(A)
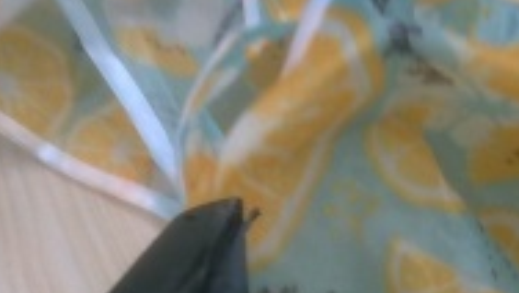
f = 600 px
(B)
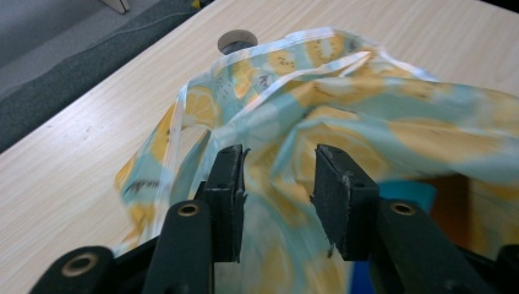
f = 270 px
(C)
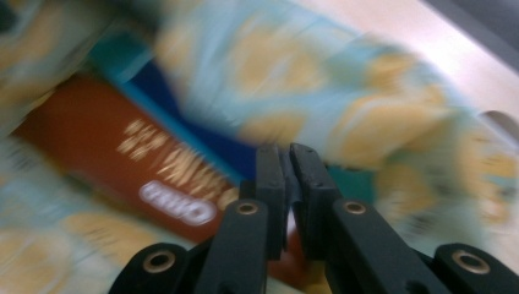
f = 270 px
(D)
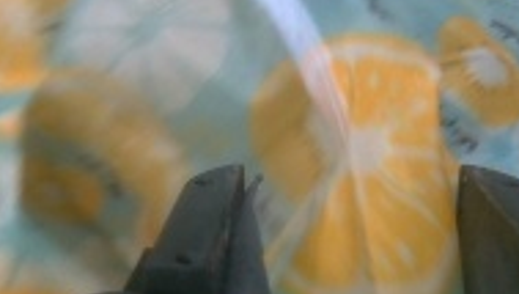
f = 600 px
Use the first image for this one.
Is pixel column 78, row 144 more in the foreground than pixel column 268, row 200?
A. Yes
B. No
B. No

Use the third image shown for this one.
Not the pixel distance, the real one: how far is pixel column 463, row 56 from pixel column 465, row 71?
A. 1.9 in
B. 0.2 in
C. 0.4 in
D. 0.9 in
D. 0.9 in

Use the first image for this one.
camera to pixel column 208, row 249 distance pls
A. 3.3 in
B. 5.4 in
A. 3.3 in

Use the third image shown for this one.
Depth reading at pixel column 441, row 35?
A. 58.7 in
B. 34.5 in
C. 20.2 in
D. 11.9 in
D. 11.9 in

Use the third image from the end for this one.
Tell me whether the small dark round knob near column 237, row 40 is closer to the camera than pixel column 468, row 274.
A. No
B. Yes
A. No

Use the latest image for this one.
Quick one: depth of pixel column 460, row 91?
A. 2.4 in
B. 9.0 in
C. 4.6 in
B. 9.0 in

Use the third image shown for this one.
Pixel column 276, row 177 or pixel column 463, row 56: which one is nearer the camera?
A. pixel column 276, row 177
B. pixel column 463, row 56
A. pixel column 276, row 177

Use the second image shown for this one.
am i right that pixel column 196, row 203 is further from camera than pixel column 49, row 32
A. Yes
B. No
B. No

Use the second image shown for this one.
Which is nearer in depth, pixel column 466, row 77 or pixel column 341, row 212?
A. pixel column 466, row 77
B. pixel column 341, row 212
B. pixel column 341, row 212

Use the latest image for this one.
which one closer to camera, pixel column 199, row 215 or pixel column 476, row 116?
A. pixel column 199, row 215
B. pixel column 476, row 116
A. pixel column 199, row 215

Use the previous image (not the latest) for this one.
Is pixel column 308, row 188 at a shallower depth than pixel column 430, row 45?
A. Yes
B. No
A. Yes

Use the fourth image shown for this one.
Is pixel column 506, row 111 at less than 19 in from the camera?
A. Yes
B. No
A. Yes

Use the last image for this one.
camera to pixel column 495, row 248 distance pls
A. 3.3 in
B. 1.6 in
A. 3.3 in

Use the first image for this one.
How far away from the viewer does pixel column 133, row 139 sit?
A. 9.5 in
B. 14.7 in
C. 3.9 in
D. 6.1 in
A. 9.5 in

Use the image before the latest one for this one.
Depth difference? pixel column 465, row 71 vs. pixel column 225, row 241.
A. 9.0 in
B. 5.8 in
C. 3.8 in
A. 9.0 in

